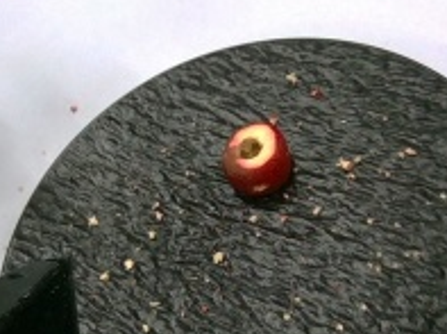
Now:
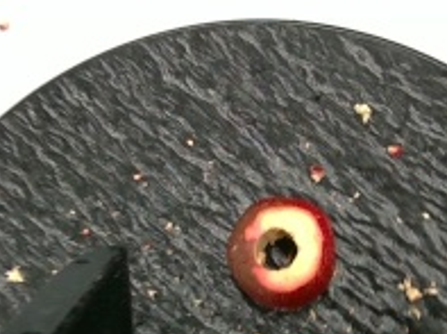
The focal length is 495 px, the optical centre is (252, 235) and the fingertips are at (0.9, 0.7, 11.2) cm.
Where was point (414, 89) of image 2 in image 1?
[318, 58]
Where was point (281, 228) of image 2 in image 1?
[250, 136]
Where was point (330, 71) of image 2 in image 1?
[268, 63]
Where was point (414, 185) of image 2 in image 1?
[332, 107]
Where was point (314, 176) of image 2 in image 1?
[270, 120]
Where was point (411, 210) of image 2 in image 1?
[335, 122]
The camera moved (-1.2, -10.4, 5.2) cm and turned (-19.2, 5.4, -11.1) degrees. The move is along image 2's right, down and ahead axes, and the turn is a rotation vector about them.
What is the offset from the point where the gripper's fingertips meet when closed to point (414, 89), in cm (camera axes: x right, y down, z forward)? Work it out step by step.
In image 1: (318, 58)
Lens distortion: small
With the camera's turn undone = (318, 58) rotated by (19.2, -5.4, 11.1) degrees = (336, -143)
Disparity in y = -143 - 89 = -232 px
Pixels from centre = -143 - 235 = -378 px
Depth = (focal length * move down - pixels from centre * move ahead) / disparity = (495 * (-10.4) - (-378) * 5.2) / (-232) = (-5148 - (-1965.6)) / (-232) = -3182.4 / (-232) = 13.7 cm
Right of the camera = (x - centre x) * depth / focal length = (414 - 252) * 13.7 / 495 = 4.5 cm
Down from the camera = (y - centre y) * depth / focal length = (89 - 235) * 13.7 / 495 = -4.0 cm
Offset = (right, down, depth) - fingertips = (4.5, -4.0, 13.7) - (0.9, 0.7, 11.2) = (3.6, -4.7, 2.5) cm
Is that point where the fingertips would close? no
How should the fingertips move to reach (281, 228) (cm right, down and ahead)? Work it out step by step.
In image 1: (250, 136)
Lens distortion: small
With the camera's turn undone = (250, 136) rotated by (19.2, -5.4, 11.1) degrees = (239, -59)
Disparity in y = -59 - 228 = -287 px
Pixels from centre = -59 - 235 = -294 px
Depth = (focal length * move down - pixels from centre * move ahead) / disparity = (495 * (-10.4) - (-294) * 5.2) / (-287) = (-5148 - (-1528.8)) / (-287) = -3619.2 / (-287) = 12.6 cm
Right of the camera = (x - centre x) * depth / focal length = (281 - 252) * 12.6 / 495 = 0.7 cm
Down from the camera = (y - centre y) * depth / focal length = (228 - 235) * 12.6 / 495 = -0.2 cm
Offset = (right, down, depth) - fingertips = (0.7, -0.2, 12.6) - (0.9, 0.7, 11.2) = (-0.2, -0.9, 1.4) cm
Is that point where the fingertips would close? no
